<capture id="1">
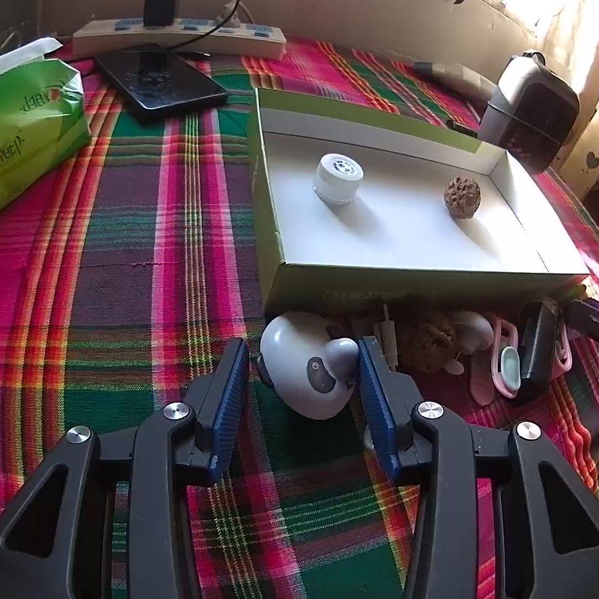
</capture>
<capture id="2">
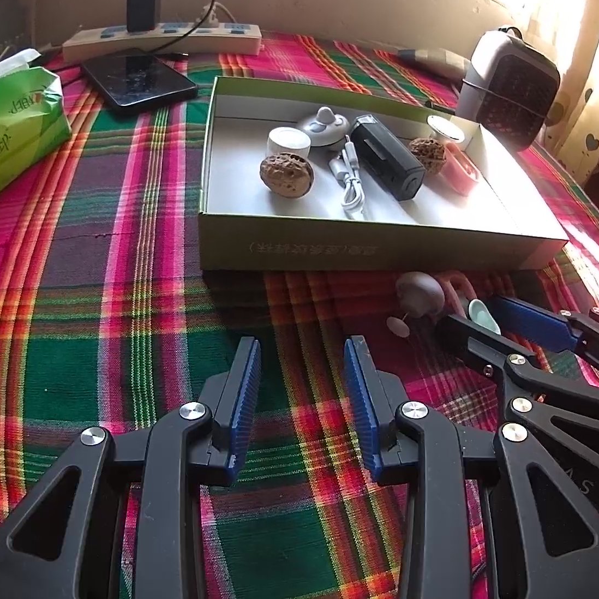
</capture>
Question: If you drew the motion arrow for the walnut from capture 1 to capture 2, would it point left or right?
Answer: Left.

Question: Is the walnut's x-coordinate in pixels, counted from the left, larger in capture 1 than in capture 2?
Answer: Yes.

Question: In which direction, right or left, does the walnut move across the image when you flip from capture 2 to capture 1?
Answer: Right.

